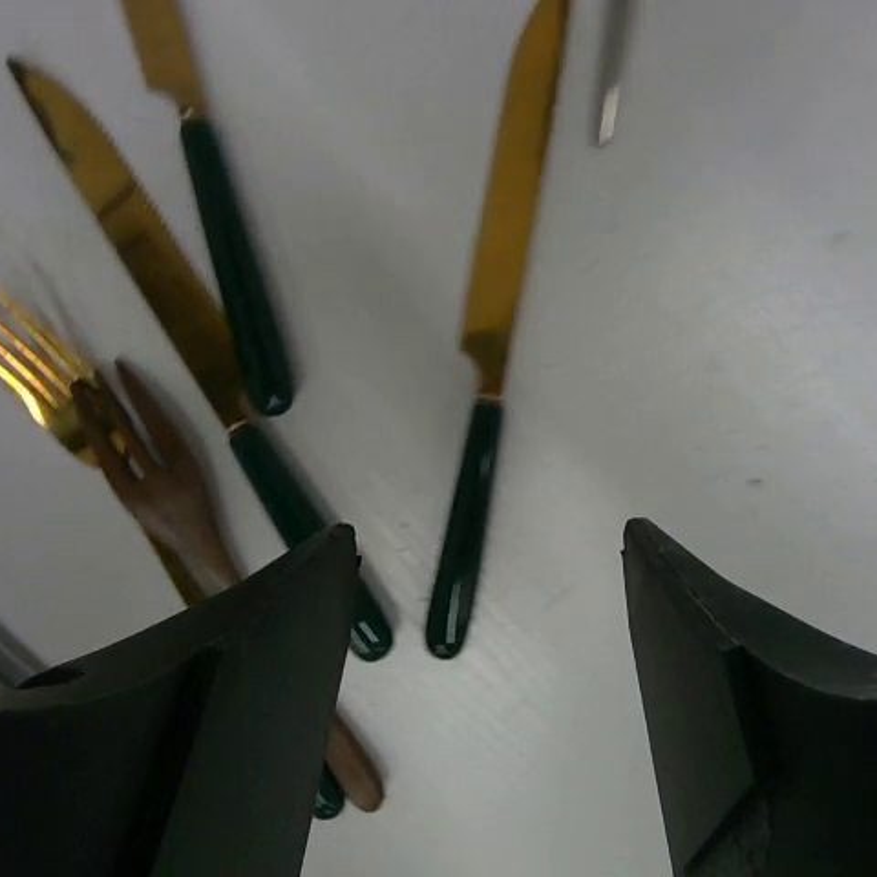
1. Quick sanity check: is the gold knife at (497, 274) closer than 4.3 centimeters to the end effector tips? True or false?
false
